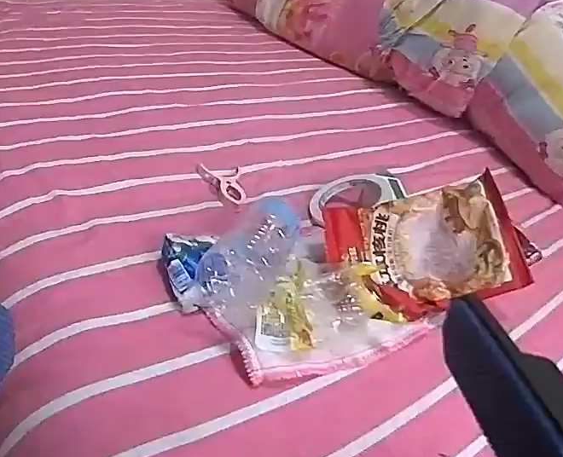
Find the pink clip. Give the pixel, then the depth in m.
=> (223, 182), 0.649 m
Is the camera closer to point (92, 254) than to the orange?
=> I don't see the orange anywhere in the frame.
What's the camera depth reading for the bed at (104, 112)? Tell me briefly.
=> From the lens, the bed at (104, 112) is about 0.757 m away.
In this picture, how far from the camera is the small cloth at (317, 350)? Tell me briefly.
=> The small cloth at (317, 350) lies at roughly 0.442 m from the camera.
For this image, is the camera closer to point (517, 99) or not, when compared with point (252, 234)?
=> no
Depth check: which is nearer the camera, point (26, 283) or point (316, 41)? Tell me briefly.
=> Comparing how far point (26, 283) and point (316, 41) are from the camera, the nearer is point (26, 283).
